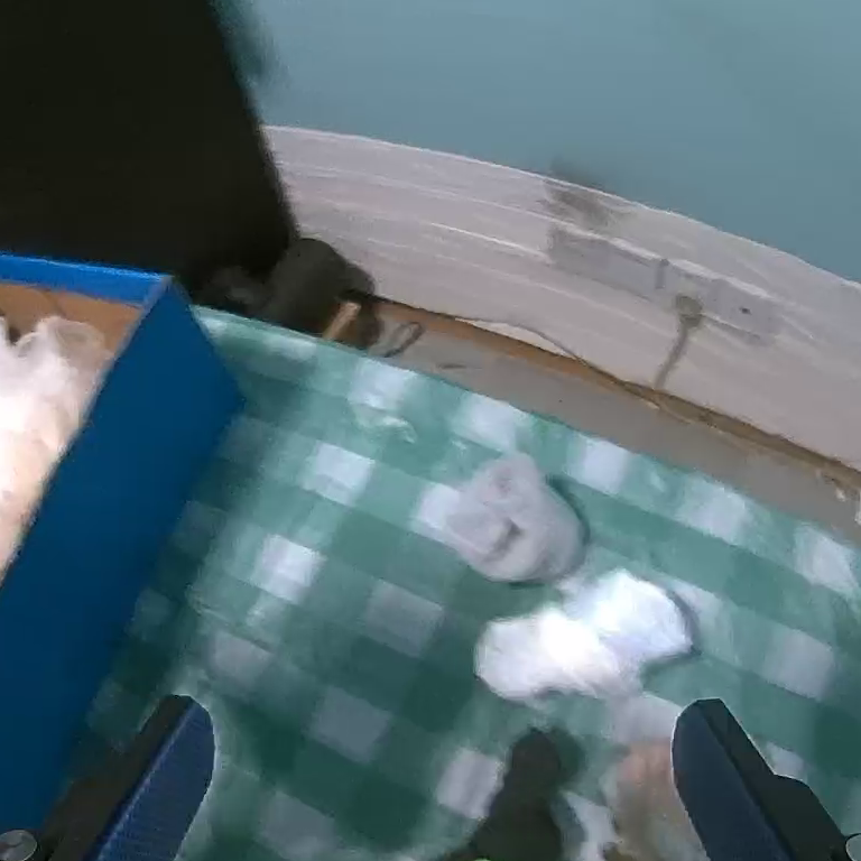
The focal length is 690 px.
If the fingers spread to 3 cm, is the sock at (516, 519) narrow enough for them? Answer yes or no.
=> no
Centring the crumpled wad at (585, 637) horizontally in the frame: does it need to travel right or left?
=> left
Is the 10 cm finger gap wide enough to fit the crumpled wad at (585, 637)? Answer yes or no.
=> yes
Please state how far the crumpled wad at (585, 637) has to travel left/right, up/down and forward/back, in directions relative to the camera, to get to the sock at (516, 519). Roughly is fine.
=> 3 cm left, then 5 cm up, then 3 cm forward
